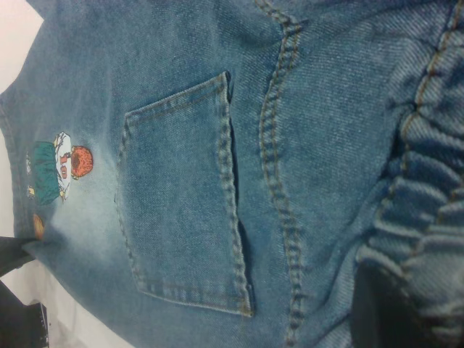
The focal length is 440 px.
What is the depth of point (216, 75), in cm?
20.5
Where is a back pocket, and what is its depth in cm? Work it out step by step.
Pixel: (176, 195)
Edge pixels: (167, 98), (190, 304)
Apparent span = sqrt((190 - 167)**2 + (304 - 98)**2) = 207 px
True span ~ 11.2 cm
Distance = focal length * true span / apparent span = 440 * 11.2 / 207 = 23.8 cm
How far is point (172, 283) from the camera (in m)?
0.248
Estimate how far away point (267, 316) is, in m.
0.197
